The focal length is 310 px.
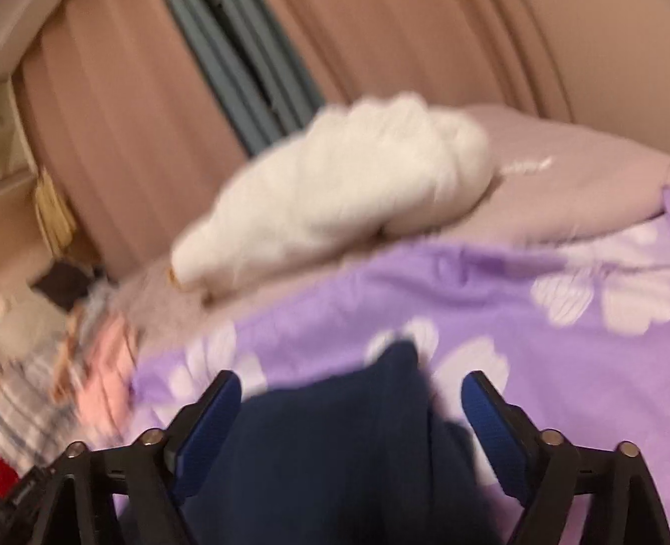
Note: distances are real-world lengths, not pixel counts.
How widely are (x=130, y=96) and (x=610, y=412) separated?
1484 millimetres

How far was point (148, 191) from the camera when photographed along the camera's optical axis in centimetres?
107.6

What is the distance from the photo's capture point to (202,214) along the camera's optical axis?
1153mm

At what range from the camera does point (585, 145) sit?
351 millimetres

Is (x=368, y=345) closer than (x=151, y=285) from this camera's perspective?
Yes

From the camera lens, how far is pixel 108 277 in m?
1.186

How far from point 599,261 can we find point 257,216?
16.53 inches

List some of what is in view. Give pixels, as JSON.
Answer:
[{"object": "navy garment", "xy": [329, 472]}]

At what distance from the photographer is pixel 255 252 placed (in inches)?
16.78

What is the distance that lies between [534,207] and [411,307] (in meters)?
0.183

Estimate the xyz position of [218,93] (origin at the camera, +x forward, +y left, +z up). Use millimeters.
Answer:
(910, 415, 631)

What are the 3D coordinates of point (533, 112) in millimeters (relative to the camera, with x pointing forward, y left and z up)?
(833, -685, 587)

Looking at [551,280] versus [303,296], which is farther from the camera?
[303,296]

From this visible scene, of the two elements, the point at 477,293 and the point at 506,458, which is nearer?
the point at 506,458

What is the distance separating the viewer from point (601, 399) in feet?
0.494

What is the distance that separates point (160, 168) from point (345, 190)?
3.355 feet

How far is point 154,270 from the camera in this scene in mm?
1059

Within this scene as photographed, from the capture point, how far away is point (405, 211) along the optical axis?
35.0cm
